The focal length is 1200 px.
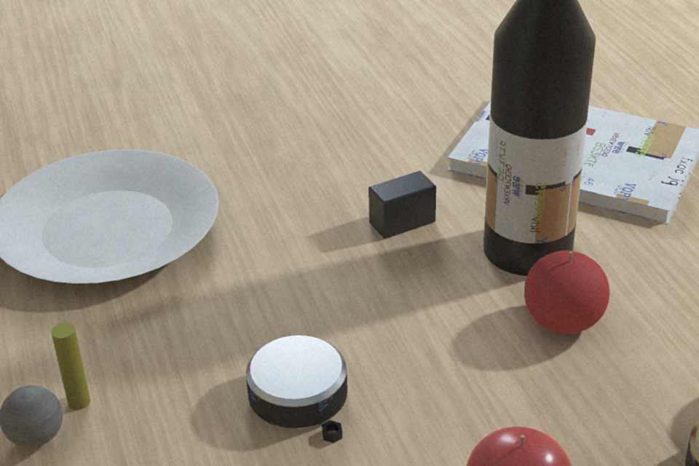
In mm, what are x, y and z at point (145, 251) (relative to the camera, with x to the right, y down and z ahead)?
(-202, 18, 1192)

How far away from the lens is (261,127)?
138.0cm

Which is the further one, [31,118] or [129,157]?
[31,118]

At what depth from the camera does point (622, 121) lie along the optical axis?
4.394 feet

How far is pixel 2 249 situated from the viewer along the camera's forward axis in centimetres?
117.1

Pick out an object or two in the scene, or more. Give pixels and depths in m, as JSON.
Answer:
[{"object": "nut", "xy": [330, 427], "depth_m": 0.995}, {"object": "can", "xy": [297, 382], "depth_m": 0.994}]

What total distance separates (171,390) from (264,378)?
94mm

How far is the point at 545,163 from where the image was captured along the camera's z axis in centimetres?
107.4

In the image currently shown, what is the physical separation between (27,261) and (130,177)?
0.169m

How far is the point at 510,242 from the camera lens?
1.136 meters

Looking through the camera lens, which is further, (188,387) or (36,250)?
(36,250)

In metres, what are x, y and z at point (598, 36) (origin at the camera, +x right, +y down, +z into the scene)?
(0.319, -0.251, 1.535)

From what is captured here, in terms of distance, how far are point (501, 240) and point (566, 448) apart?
0.239 meters

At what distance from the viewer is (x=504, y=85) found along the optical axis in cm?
104.8

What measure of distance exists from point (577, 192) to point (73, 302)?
486mm

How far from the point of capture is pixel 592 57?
1.037m

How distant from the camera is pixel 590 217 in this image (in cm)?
122.6

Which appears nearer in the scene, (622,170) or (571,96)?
(571,96)
